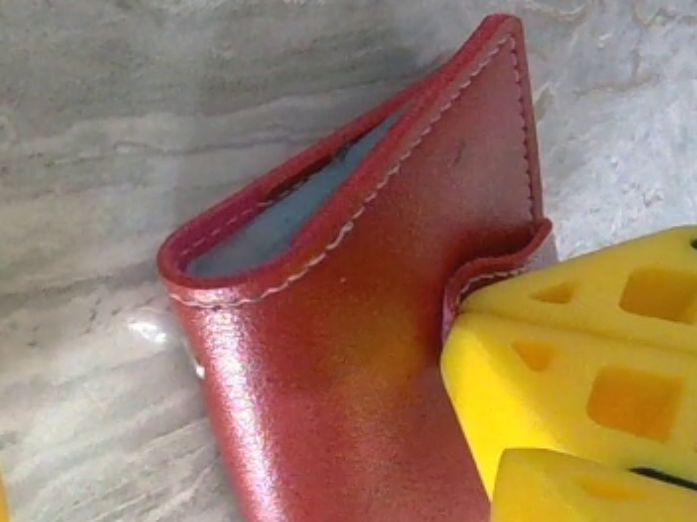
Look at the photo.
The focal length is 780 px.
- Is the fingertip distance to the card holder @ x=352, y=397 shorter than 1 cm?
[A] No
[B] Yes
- A
